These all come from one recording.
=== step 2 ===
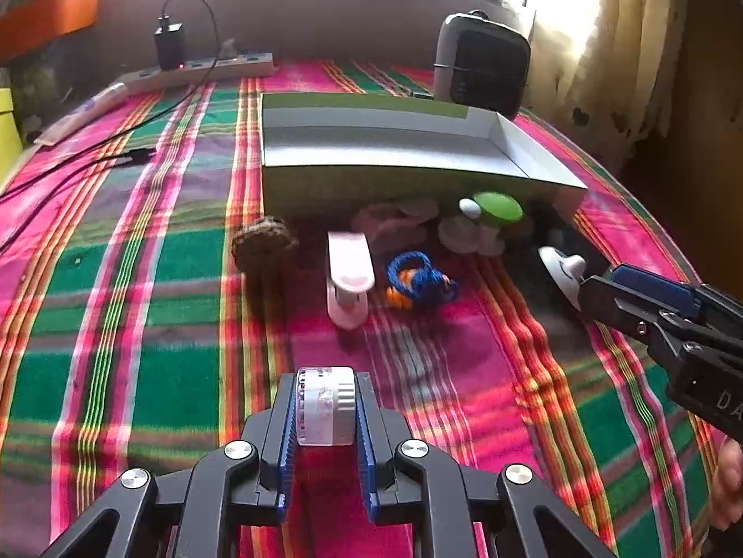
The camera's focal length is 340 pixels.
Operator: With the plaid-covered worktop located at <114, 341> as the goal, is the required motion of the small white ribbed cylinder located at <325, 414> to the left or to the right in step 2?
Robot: Left
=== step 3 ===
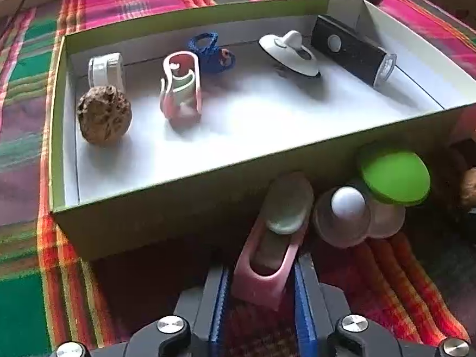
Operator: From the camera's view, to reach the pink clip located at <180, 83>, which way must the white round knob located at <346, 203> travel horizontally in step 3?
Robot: Left
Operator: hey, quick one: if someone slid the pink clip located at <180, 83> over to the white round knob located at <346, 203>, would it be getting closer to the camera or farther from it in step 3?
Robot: Closer
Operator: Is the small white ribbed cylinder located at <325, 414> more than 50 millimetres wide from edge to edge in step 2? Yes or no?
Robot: No
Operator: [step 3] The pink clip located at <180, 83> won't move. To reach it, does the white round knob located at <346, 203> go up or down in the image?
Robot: Up
